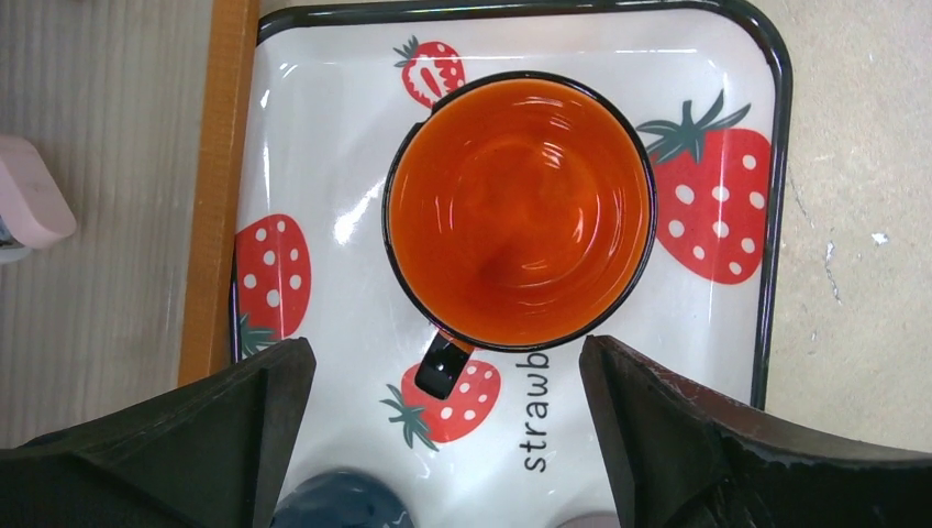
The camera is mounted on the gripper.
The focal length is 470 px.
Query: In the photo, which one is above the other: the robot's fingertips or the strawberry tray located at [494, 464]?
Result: the robot's fingertips
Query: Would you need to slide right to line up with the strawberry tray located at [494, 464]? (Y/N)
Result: Y
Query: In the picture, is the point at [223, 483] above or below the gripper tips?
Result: below
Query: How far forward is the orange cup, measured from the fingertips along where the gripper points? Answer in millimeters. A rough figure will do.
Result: 87 millimeters
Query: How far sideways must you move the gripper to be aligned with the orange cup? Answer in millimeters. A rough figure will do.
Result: right 29 millimeters
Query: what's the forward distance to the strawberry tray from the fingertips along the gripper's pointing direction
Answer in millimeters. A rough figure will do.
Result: 11 millimeters
